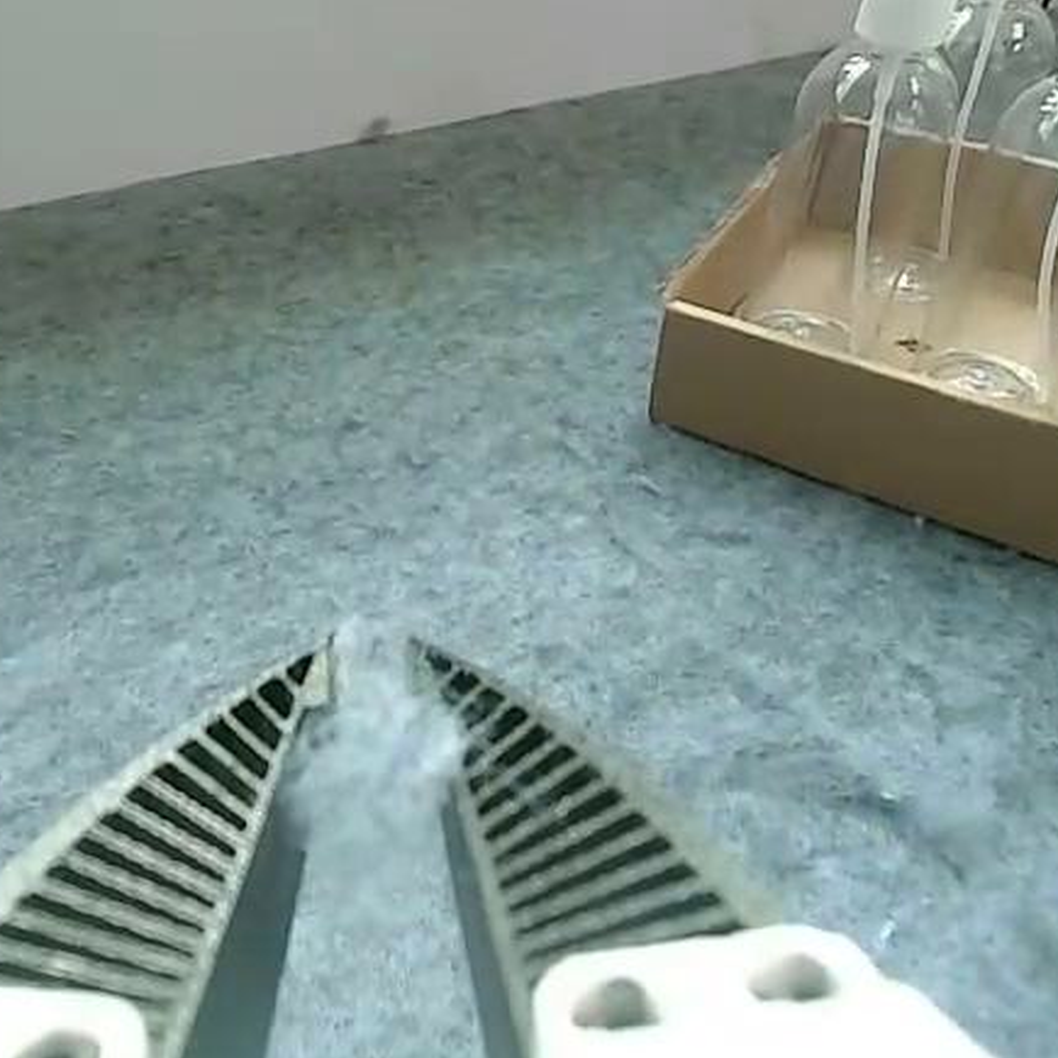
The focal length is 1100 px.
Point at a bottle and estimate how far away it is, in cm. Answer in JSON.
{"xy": [876, 103], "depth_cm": 29.2}
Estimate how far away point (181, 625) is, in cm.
27.1
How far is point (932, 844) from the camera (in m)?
0.225
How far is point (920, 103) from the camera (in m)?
0.294
